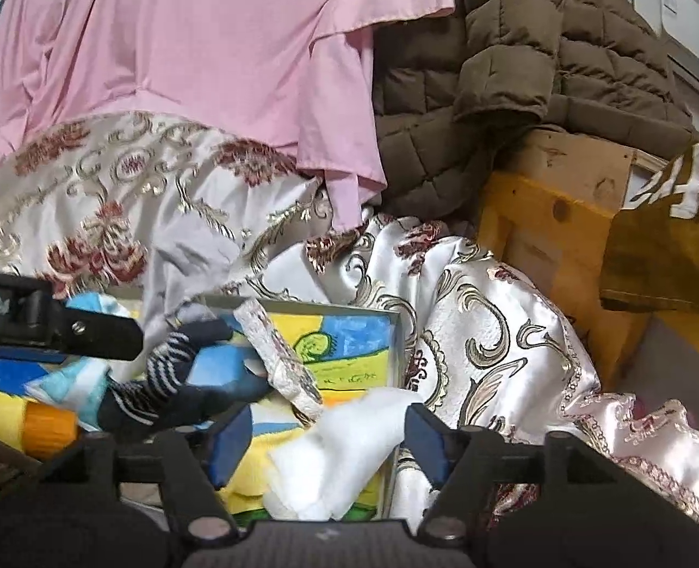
How far do you reckon the navy sock near 171,386 is from the white sock near 340,457? 10.1cm
is the pink garment near 214,55 further away than 150cm from cam
True or false? false
Which lies at the greater depth: the brown quilted jacket near 514,59 or the surface at 587,504? the brown quilted jacket near 514,59
how about the white sock near 340,457, is it farther than 40cm from the camera
True or false? false
Report the depth value at the navy sock near 171,386. 20.1cm
